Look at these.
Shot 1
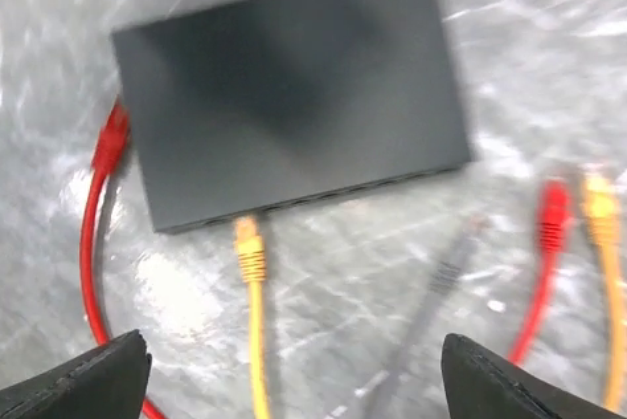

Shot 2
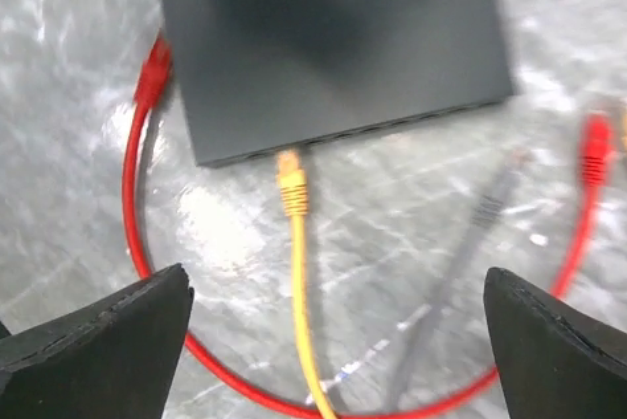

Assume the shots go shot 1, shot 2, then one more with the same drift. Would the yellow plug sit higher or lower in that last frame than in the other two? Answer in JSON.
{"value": "higher"}
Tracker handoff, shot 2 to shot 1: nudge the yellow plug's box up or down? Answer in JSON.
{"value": "down"}
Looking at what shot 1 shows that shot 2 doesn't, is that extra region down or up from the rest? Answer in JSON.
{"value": "up"}
